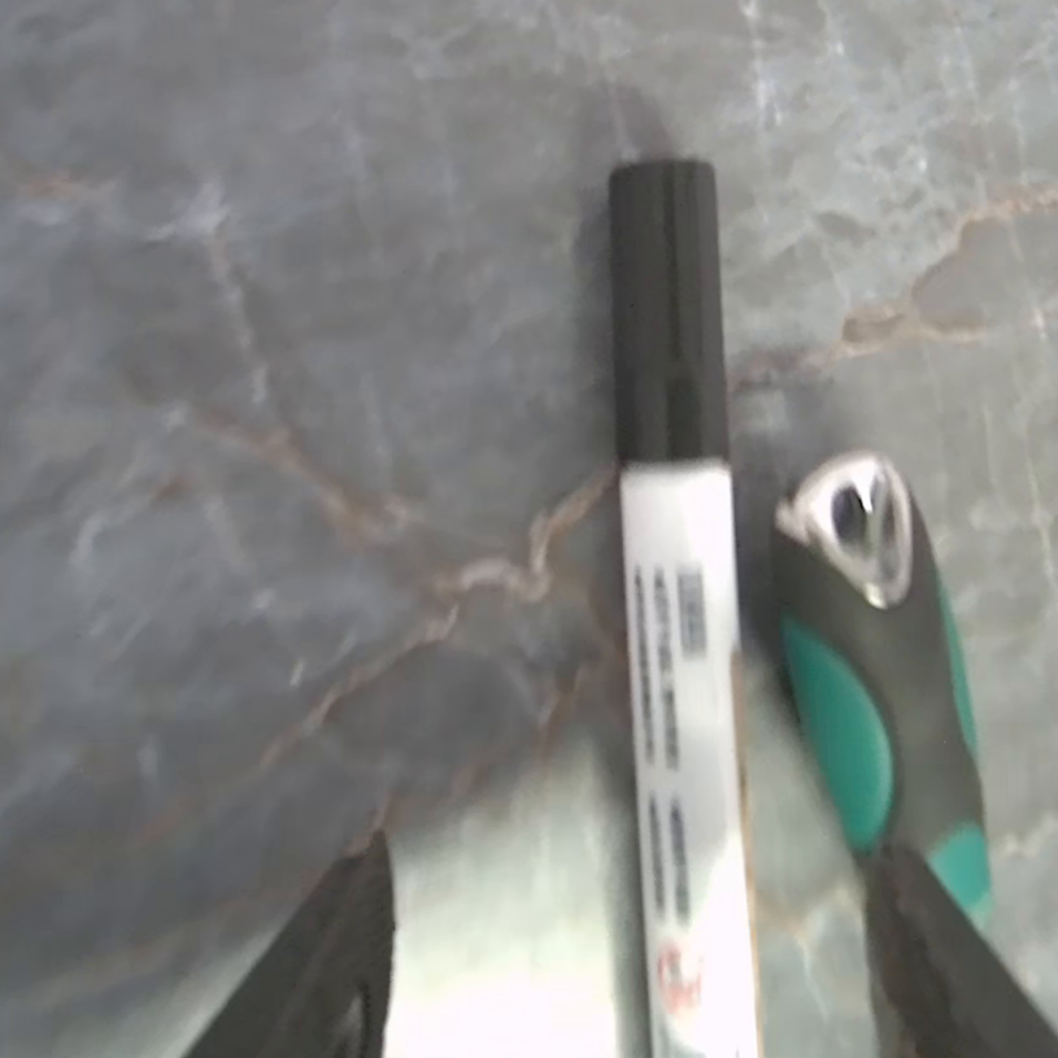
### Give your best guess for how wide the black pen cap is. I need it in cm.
1.3 centimetres

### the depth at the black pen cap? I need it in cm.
10.5 centimetres

